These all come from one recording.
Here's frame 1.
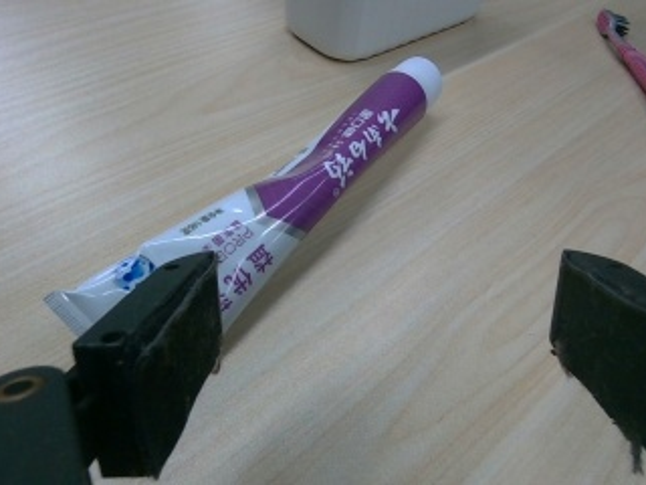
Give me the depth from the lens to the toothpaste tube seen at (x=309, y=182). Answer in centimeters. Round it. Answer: about 16 cm
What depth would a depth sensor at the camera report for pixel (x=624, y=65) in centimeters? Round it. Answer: about 29 cm
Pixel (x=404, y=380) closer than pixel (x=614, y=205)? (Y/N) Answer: Y
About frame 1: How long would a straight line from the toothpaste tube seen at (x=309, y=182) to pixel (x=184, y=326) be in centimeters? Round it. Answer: about 9 cm
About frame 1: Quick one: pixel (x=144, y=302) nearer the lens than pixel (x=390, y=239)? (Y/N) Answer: Y
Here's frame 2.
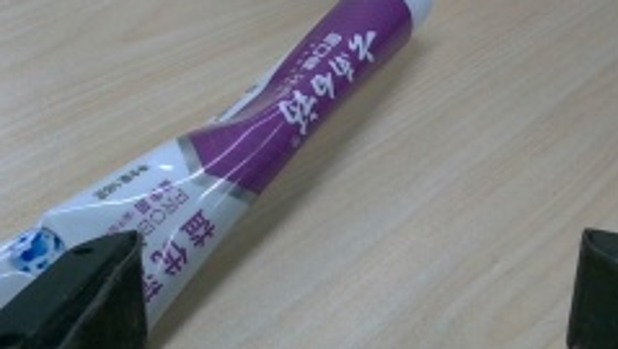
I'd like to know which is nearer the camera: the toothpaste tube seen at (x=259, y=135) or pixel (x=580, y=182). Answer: the toothpaste tube seen at (x=259, y=135)
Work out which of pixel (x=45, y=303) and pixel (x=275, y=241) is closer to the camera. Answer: pixel (x=45, y=303)
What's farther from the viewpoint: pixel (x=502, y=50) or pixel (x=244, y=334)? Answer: pixel (x=502, y=50)
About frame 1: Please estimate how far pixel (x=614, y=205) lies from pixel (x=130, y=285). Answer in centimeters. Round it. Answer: about 21 cm
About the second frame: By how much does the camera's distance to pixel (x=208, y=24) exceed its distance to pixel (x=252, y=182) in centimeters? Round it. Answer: about 8 cm
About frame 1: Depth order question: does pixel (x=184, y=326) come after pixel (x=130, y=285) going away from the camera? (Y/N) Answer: N
